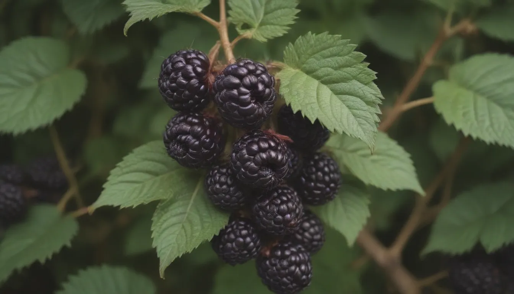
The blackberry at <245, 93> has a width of 0.8 inches.
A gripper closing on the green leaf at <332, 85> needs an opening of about 1.2 inches.
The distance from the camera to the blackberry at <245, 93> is 6.8 inches.
